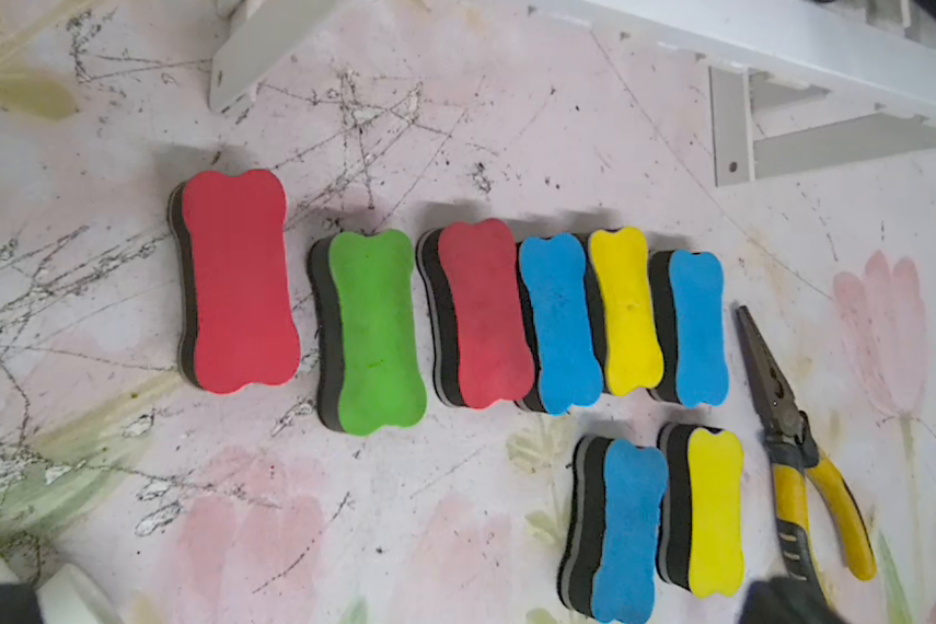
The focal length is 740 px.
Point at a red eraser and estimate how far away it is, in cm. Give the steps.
Pixel: (241, 348)
Opposite edges: (186, 284), (286, 277)
Size in the image = sqrt((286 - 186)^2 + (284 - 277)^2) = 100 px
Real size: about 3.4 cm
Depth = focal length * real size / size in the image = 740 * 3.4 / 100 = 25.2 cm
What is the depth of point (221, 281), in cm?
25.0
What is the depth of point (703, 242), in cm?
40.2
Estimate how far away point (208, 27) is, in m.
0.281
